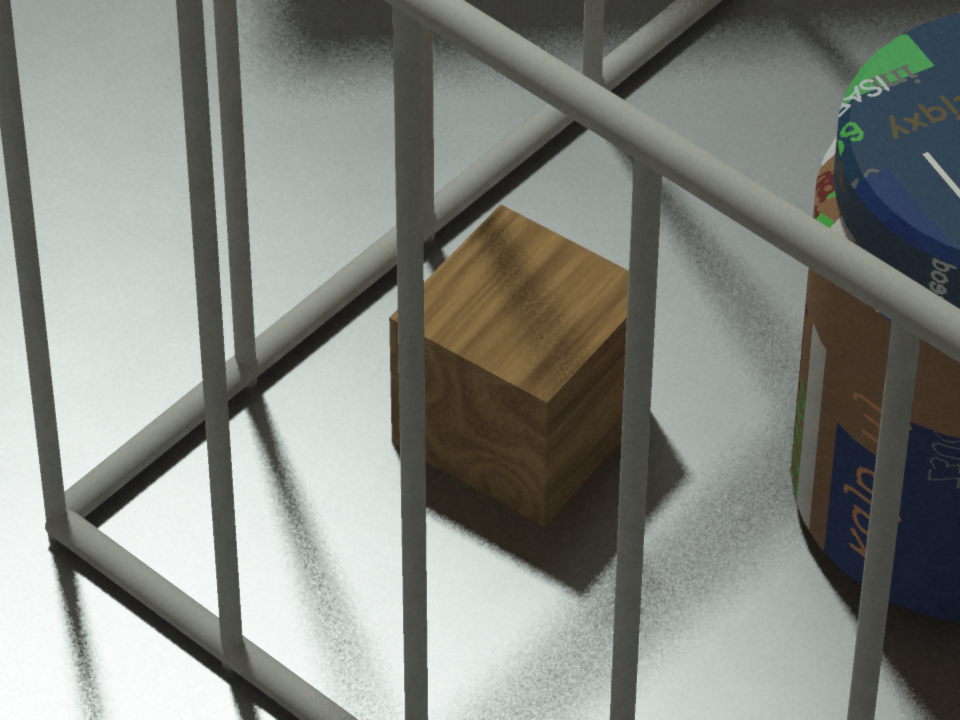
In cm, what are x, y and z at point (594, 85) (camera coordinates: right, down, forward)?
(1.7, -4.0, 61.7)

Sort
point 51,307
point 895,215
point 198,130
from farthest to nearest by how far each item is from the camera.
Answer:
point 51,307
point 895,215
point 198,130

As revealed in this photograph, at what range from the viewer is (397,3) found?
2.073 ft

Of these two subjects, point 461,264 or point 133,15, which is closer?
point 461,264

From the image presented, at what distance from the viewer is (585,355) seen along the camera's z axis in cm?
81.1

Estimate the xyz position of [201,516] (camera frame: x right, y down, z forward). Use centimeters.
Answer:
(-5.4, 3.1, 83.3)

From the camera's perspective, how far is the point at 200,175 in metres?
0.706

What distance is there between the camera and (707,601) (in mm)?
819

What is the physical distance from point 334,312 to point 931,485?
0.142 meters

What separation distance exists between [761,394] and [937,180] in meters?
0.111

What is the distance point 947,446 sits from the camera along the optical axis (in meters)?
0.772

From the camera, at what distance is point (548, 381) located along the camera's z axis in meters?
0.807

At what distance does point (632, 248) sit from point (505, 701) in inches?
7.60

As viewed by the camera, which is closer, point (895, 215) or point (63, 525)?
point (895, 215)

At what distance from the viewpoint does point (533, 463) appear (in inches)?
32.25

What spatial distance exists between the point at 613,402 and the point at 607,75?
9.9 centimetres

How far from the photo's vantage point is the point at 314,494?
83.6 centimetres
